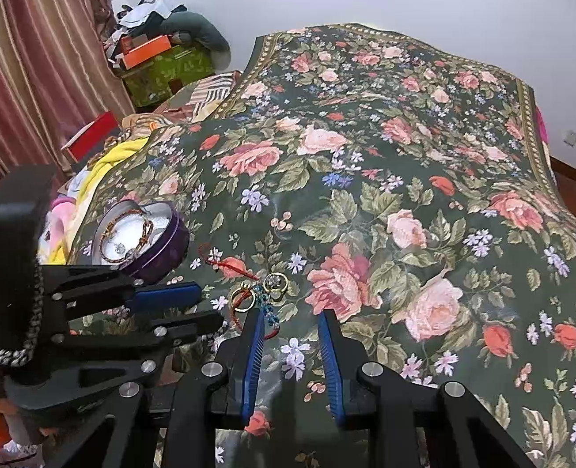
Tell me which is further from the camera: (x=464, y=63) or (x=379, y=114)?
(x=464, y=63)

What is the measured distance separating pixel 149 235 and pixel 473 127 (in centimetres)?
59.2

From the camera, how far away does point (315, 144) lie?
0.888 feet

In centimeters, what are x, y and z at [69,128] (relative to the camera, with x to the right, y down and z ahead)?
(-140.2, -71.2, 124.3)

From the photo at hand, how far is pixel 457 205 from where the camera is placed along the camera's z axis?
19.6 centimetres

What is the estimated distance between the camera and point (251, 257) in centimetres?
22.2

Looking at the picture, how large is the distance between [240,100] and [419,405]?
23.43 inches

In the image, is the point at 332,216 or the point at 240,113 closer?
the point at 332,216

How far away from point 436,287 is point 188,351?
6.78 inches

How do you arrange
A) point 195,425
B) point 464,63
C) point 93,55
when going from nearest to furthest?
point 195,425 → point 464,63 → point 93,55

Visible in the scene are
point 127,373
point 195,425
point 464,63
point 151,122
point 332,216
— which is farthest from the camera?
point 151,122

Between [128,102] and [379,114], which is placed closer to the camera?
[379,114]

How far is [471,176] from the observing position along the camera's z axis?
0.239 metres

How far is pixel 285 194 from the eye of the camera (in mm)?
230

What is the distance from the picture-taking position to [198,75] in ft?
4.835

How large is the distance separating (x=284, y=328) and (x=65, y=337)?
143 mm

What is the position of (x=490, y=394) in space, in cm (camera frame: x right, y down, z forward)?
(9.3, 7.1, 8.2)

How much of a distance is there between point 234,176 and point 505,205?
0.802 feet

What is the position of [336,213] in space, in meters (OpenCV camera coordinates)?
(0.037, -0.016, 0.208)

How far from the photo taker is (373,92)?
47.6 centimetres

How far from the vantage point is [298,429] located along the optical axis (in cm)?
12.1

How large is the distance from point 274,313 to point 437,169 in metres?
0.200

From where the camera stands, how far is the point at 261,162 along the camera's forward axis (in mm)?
258
